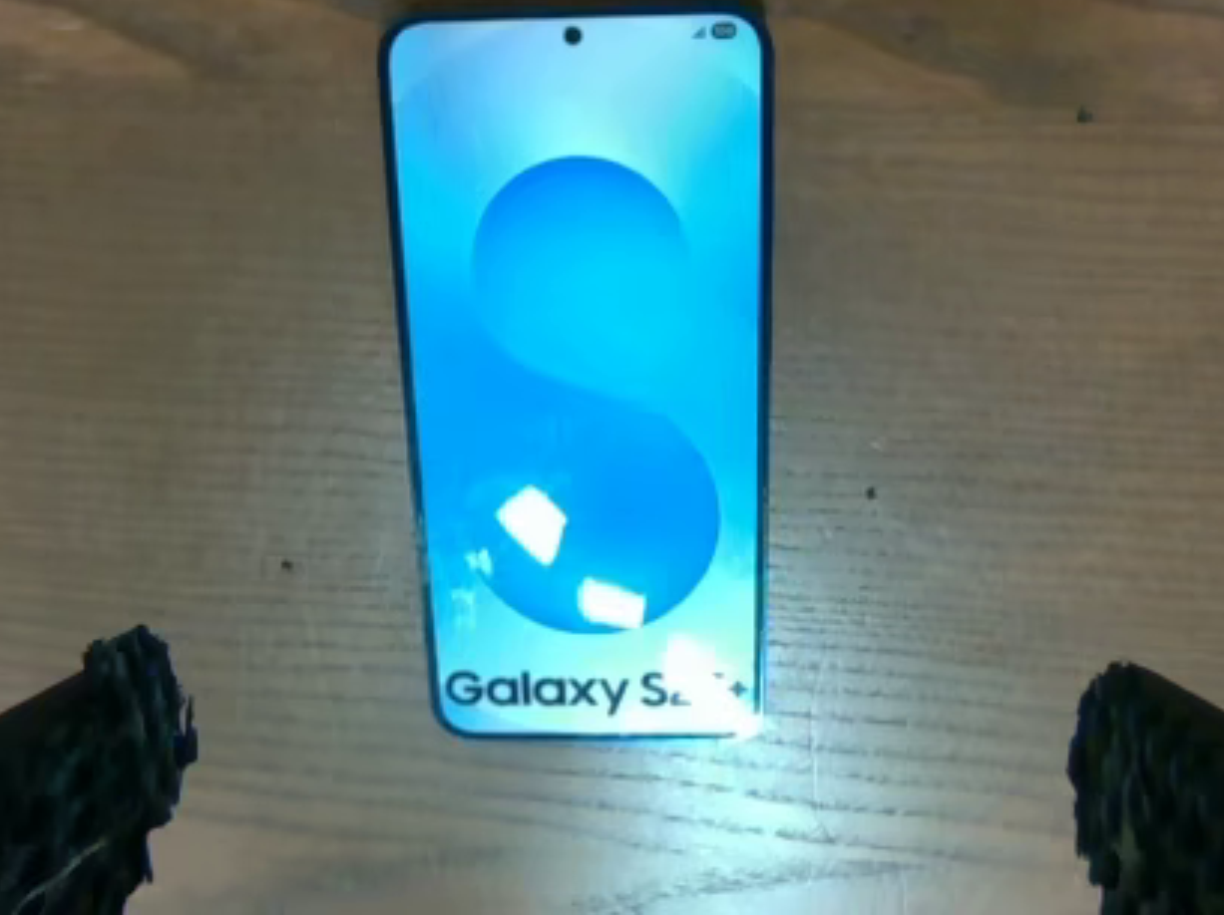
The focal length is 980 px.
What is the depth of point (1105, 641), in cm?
22.2
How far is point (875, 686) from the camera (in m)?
0.226
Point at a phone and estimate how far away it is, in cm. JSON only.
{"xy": [576, 121], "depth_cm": 18.6}
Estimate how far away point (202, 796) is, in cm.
23.7
